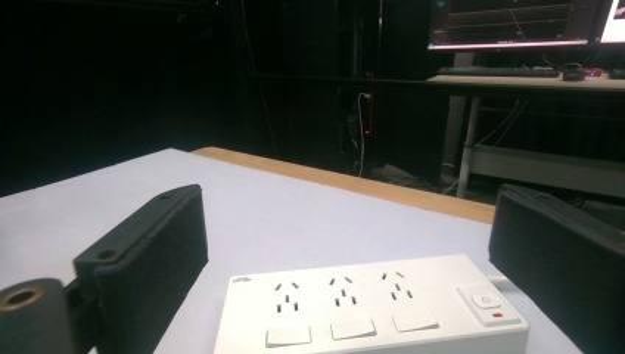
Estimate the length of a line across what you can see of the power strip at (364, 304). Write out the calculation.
Actual span ≈ 21.4 cm
Endpoints: (224, 304), (509, 304)
Apparent span = 509 - 224 = 285 px
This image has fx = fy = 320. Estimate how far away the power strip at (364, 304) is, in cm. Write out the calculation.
Depth = focal length * actual span / apparent span = 320 * 21.4 / 285 = 24.0 cm
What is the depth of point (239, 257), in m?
0.342
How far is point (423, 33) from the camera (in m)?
1.864
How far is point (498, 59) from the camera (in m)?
1.501
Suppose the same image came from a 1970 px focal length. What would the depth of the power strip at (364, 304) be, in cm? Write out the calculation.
Depth = focal length * actual span / apparent span = 1970 * 21.4 / 285 = 147.9 cm
